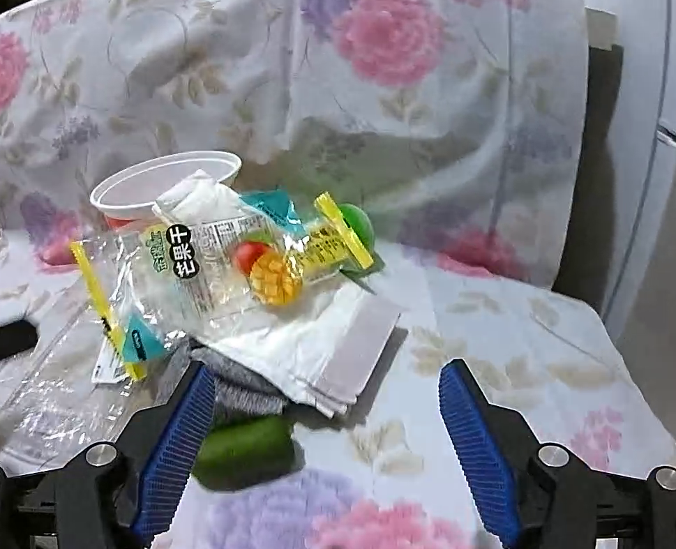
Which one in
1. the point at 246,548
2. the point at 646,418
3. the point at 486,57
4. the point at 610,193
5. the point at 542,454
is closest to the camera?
the point at 542,454

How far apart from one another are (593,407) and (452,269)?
0.223 meters

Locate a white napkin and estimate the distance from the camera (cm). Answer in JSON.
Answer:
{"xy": [320, 344], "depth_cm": 28.3}

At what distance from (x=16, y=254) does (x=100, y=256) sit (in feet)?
1.138

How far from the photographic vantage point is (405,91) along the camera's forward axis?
389mm

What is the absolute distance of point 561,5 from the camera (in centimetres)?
33.3

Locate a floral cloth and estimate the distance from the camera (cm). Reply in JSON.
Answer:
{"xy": [495, 344], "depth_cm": 32.8}

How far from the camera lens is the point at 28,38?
38.2 cm

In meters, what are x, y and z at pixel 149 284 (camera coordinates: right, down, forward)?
(-0.124, 0.008, 0.265)

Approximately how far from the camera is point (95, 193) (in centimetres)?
35.4

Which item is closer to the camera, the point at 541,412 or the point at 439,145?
the point at 541,412

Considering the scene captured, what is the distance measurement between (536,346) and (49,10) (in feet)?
2.140

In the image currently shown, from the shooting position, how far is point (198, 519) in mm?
201

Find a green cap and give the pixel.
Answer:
[358, 224]

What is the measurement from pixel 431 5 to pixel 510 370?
0.345 m

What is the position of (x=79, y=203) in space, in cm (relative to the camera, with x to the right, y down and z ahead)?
(-31.1, -8.4, 44.6)

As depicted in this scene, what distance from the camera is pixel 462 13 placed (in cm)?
35.7

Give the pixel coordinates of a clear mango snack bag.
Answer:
(216, 266)

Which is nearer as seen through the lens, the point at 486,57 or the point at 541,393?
the point at 541,393

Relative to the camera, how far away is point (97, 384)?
27.2 centimetres

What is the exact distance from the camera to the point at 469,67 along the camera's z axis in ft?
1.217
